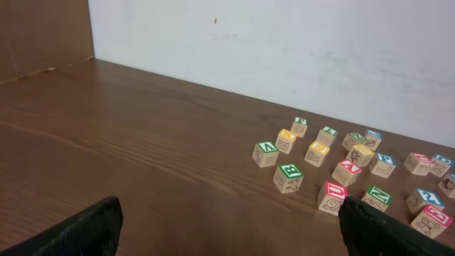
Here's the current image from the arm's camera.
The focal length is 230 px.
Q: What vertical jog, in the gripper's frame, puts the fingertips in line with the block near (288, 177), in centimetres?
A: Shift 13.3 centimeters down.
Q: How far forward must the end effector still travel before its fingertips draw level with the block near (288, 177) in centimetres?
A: Something like 19.1 centimeters.
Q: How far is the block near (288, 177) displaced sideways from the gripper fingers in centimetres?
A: Best guess: 8.4 centimeters to the right.
